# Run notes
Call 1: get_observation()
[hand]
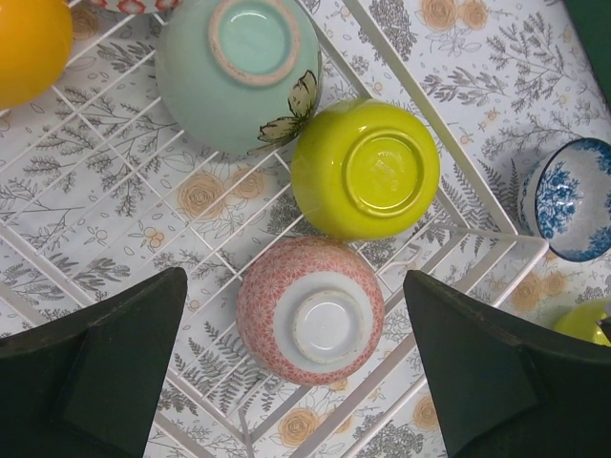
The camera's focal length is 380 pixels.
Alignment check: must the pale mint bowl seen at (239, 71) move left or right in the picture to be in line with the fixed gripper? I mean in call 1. Right
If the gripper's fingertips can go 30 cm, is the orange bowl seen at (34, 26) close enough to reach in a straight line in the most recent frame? Yes
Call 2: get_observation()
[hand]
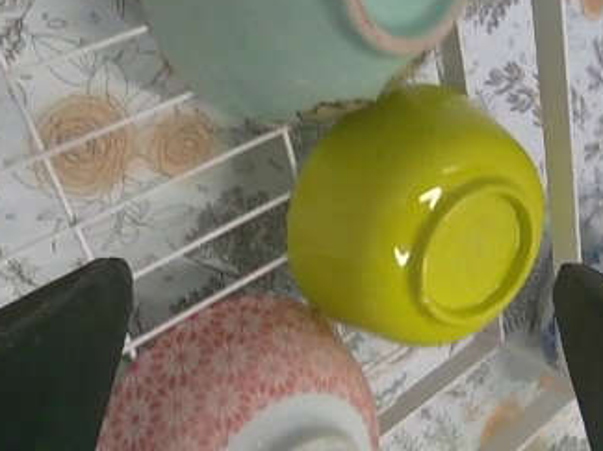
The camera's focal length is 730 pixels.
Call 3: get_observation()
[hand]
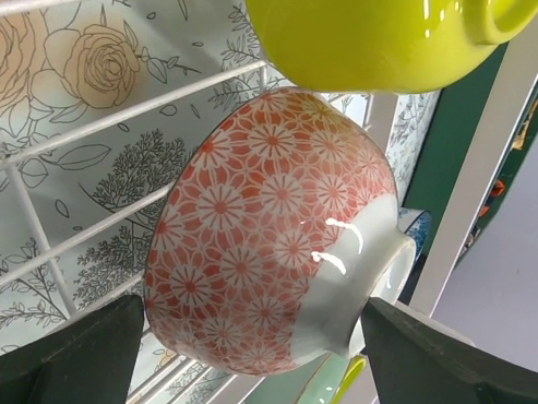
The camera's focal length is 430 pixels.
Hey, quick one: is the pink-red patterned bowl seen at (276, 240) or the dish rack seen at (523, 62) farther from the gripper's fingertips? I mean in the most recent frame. The dish rack
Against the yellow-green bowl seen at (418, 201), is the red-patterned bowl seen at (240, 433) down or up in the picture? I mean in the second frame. Down
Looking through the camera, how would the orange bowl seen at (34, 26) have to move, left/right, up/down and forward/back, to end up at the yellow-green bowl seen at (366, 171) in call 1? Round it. Right 19 cm / down 8 cm / forward 4 cm
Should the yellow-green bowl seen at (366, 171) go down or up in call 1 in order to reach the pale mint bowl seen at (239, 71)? Up
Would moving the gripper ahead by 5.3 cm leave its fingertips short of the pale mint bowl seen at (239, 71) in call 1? Yes
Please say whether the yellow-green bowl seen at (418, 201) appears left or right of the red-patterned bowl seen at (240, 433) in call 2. Right
